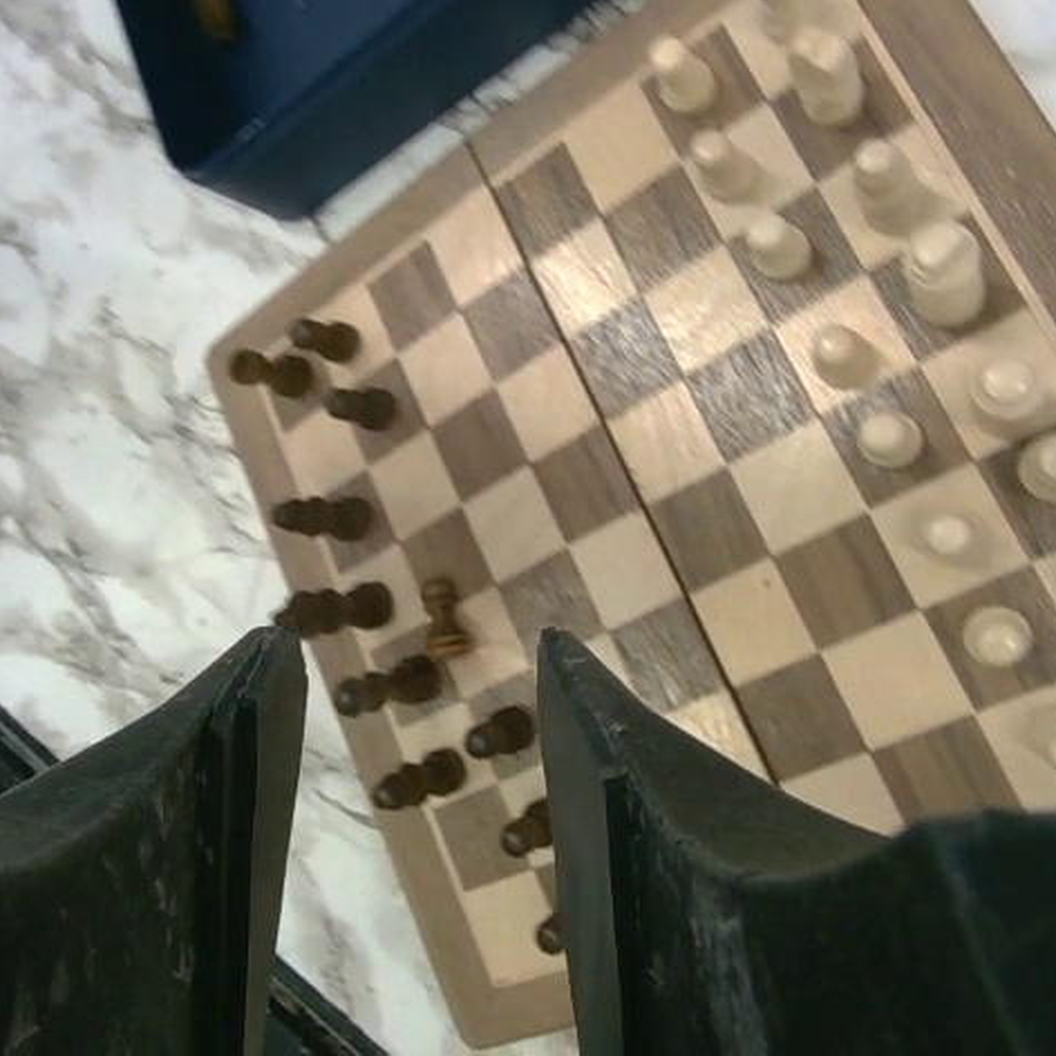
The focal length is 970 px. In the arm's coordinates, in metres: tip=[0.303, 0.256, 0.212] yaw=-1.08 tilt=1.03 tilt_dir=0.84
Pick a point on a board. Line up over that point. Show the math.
Board: pixel (614, 473)
Where the gripper would land: (715, 617)
Gap right in the picture ≈ -0.031 m
Gap up in the picture ≈ 0.046 m
Picture right, in the arm's axes = (cos(yaw), sin(yaw)) = (cos(-1.08), sin(-1.08)) = (0.471, -0.882)
Picture up, in the arm's axes = (-sin(yaw), cos(yaw)) = (0.882, 0.471)
Move = gap right × picture right + gap up × picture up = -0.031 × (0.471, -0.882) + 0.046 × (0.882, 0.471) = (0.026, 0.049) m
Target = tip + move = (0.303, 0.256) + (0.026, 0.049) = (0.329, 0.305) m
Length of the move = √(0.026² + 0.049²) = 0.055 m
Lined up to begin with (within 0.02 m)? 0.055 ≥ 0.02, so no
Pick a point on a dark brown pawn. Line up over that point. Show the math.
Dark brown pawn: pixel (283, 372)
Where the gripper would land: (715, 617)
Gap right in the picture ≈ -0.155 m
Gap up in the picture ≈ 0.092 m
Picture right, in the arm's axes = (cos(yaw), sin(yaw)) = (cos(-1.08), sin(-1.08)) = (0.471, -0.882)
Picture up, in the arm's axes = (-sin(yaw), cos(yaw)) = (0.882, 0.471)
Move = gap right × picture right + gap up × picture up = -0.155 × (0.471, -0.882) + 0.092 × (0.882, 0.471) = (0.008, 0.180) m
Target = tip + move = (0.303, 0.256) + (0.008, 0.180) = (0.311, 0.436) m
Length of the move = √(0.008² + 0.180²) = 0.180 m
Lined up to begin with (within 0.02 m)? 0.180 ≥ 0.02, so no
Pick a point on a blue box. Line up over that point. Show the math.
Blue box: pixel (283, 106)
Where the gripper would land: (715, 617)
Gap right in the picture ≈ -0.138 m
Gap up in the picture ≈ 0.181 m
Picture right, in the arm's axes = (cos(yaw), sin(yaw)) = (cos(-1.08), sin(-1.08)) = (0.471, -0.882)
Picture up, in the arm's axes = (-sin(yaw), cos(yaw)) = (0.882, 0.471)
Move = gap right × picture right + gap up × picture up = -0.138 × (0.471, -0.882) + 0.181 × (0.882, 0.471) = (0.095, 0.207) m
Target = tip + move = (0.303, 0.256) + (0.095, 0.207) = (0.398, 0.463) m
Length of the move = √(0.095² + 0.207²) = 0.228 m
Lined up to begin with (within 0.02 m)? 0.228 ≥ 0.02, so no
